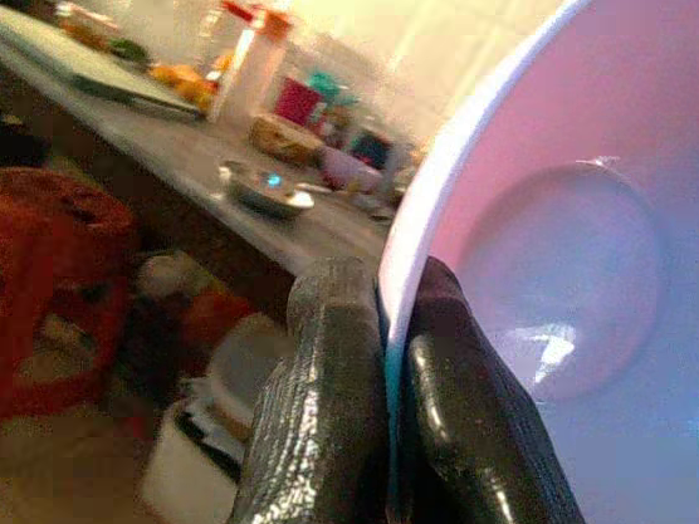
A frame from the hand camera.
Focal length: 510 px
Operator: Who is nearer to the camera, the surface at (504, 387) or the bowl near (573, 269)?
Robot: The surface at (504, 387).
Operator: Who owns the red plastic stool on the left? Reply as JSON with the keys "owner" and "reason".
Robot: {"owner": null, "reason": "I can't tell who owns the stool from a photo."}
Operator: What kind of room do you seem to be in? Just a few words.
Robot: A cluttered kitchen
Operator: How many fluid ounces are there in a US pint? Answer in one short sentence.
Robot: A US pint is 16 US fluid ounces.
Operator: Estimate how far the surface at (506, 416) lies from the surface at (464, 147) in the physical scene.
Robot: Around 3.4 centimetres.
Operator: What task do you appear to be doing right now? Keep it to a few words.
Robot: Holding a bowl-like container by its rim
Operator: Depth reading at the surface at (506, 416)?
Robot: Around 6.1 centimetres.
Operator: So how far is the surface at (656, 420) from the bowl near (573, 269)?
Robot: Around 5.0 centimetres.
